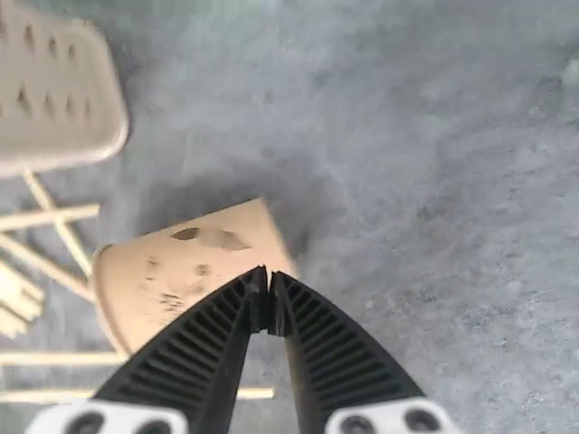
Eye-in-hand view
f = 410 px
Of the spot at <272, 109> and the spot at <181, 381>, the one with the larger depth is the spot at <272, 109>.
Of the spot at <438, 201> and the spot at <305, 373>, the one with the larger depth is the spot at <438, 201>.
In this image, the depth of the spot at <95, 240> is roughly 24.4 cm.
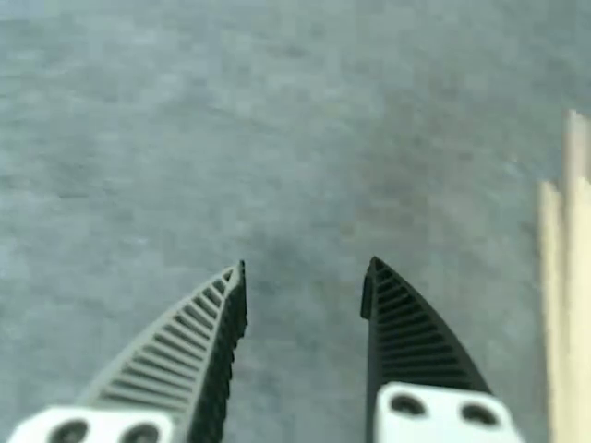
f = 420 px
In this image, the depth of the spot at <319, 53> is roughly 15.1 cm.
